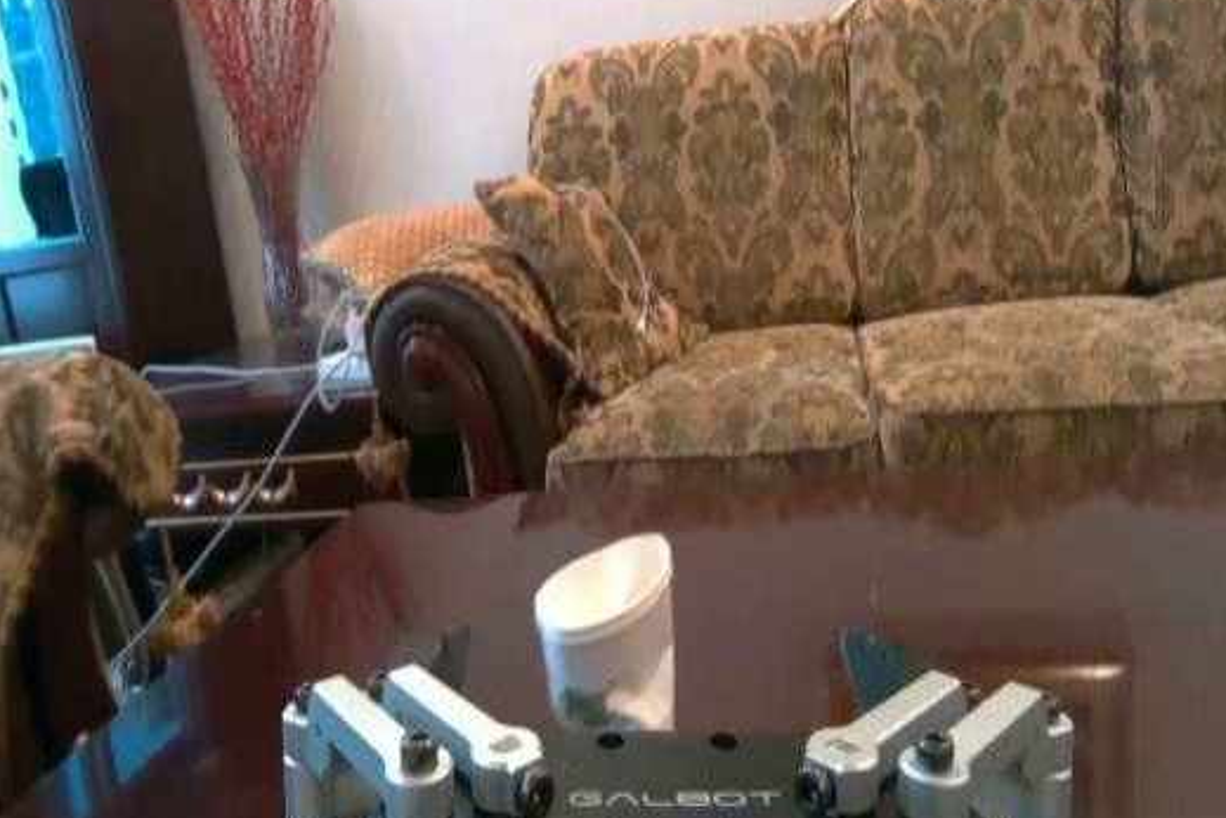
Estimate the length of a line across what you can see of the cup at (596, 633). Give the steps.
True size ≈ 6.7 cm
Endpoints: (540, 636), (674, 631)
Size in the image = sqrt((674 - 540)^2 + (636 - 631)^2) = 134 px
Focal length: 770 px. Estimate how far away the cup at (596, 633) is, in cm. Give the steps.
Depth = focal length * true size / size in the image = 770 * 6.7 / 134 = 38.5 cm
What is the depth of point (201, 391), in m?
1.639
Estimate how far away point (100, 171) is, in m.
2.009
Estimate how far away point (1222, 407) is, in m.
0.966
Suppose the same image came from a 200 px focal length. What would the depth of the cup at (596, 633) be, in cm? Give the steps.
Depth = focal length * true size / size in the image = 200 * 6.7 / 134 = 10.0 cm
